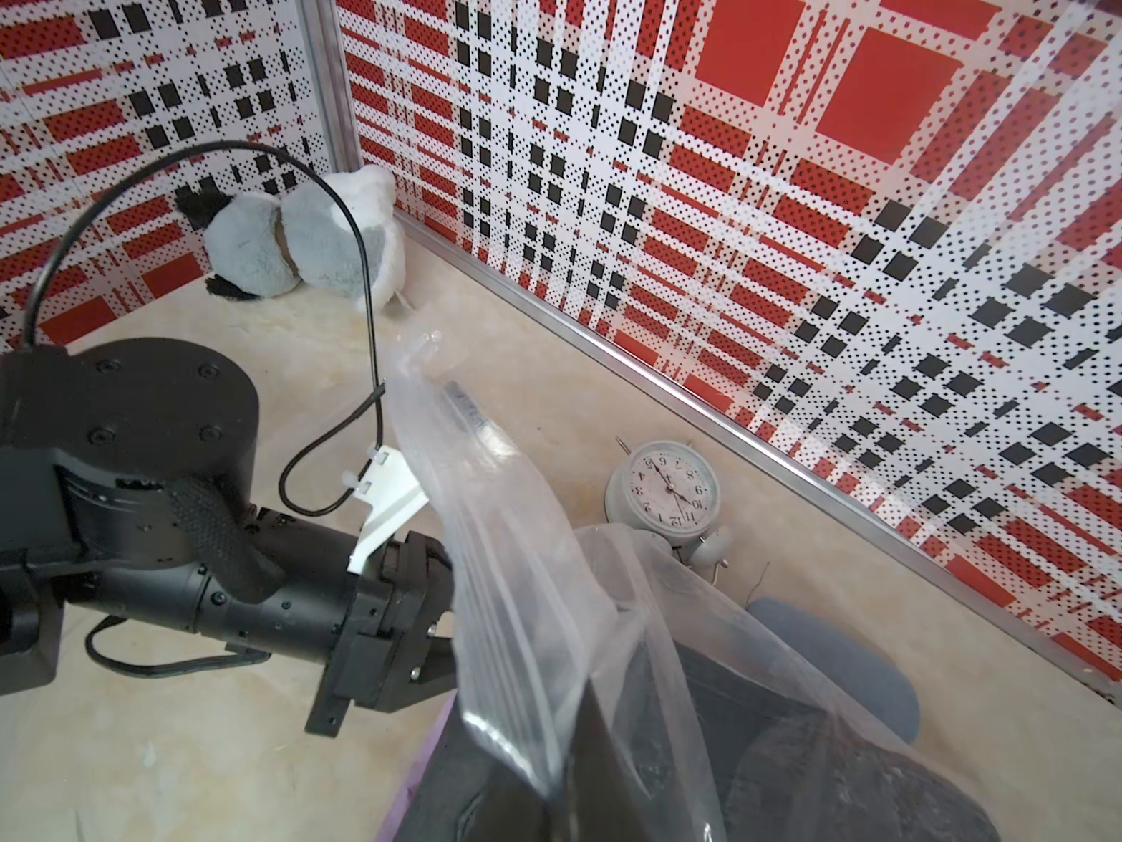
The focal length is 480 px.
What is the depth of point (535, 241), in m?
0.649
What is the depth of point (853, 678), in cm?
44.1
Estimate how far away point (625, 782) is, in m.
0.067
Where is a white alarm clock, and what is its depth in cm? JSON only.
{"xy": [665, 488], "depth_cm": 50.5}
